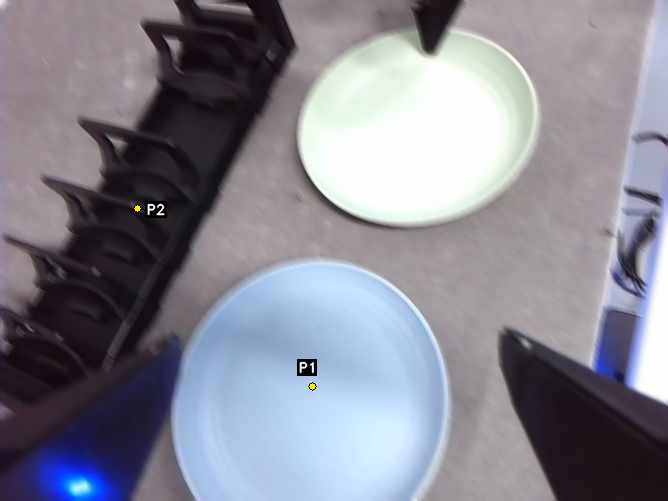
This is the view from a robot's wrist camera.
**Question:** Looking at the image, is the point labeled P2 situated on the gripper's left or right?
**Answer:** left

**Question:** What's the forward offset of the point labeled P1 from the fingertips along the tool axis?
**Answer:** 18.4cm

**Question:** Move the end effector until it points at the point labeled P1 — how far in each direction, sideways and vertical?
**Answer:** 2.2cm to the left, then 14.9cm down

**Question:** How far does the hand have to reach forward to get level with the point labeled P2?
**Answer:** 24.2cm

